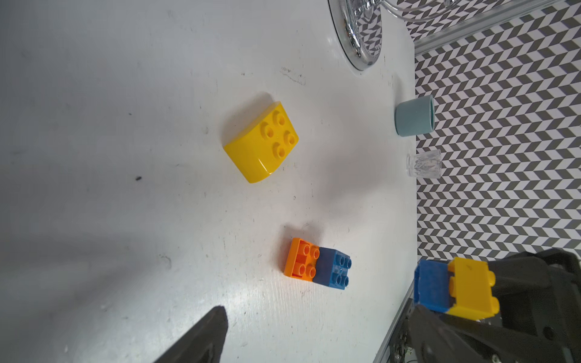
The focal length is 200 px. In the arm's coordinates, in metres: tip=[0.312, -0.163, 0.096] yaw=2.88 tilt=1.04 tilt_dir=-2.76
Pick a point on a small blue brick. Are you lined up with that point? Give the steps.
Small blue brick: at (333, 262)
Where the gripper would land if lowered straight down: (216, 276)
Gap right in the image ≈ 0.095 m
Gap up in the image ≈ -0.004 m
Image right, in the arm's axes = (cos(yaw), sin(yaw)) = (cos(2.88), sin(2.88)) = (-0.966, 0.259)
Image up, in the arm's axes = (-sin(yaw), cos(yaw)) = (-0.259, -0.966)
Move = gap right * image right + gap up * image up = 0.095 * (-0.966, 0.259) + (-0.004) * (-0.259, -0.966) = (-0.091, 0.028) m
Target = tip + move = (0.312, -0.163) + (-0.091, 0.028) = (0.221, -0.135) m
Length of the move = sqrt((-0.091)^2 + 0.028^2) = 0.095 m
Lined up (within 0.02 m)? 0.095 >= 0.02, so no
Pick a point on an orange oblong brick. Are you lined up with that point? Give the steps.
Orange oblong brick: at (303, 253)
Where the gripper would land if lowered straight down: (216, 276)
Gap right in the image ≈ 0.071 m
Gap up in the image ≈ 0.005 m
Image right, in the arm's axes = (cos(yaw), sin(yaw)) = (cos(2.88), sin(2.88)) = (-0.966, 0.259)
Image up, in the arm's axes = (-sin(yaw), cos(yaw)) = (-0.259, -0.966)
Move = gap right * image right + gap up * image up = 0.071 * (-0.966, 0.259) + 0.005 * (-0.259, -0.966) = (-0.070, 0.014) m
Target = tip + move = (0.312, -0.163) + (-0.070, 0.014) = (0.242, -0.149) m
Length of the move = sqrt((-0.070)^2 + 0.014^2) = 0.071 m
Lined up (within 0.02 m)? 0.071 >= 0.02, so no
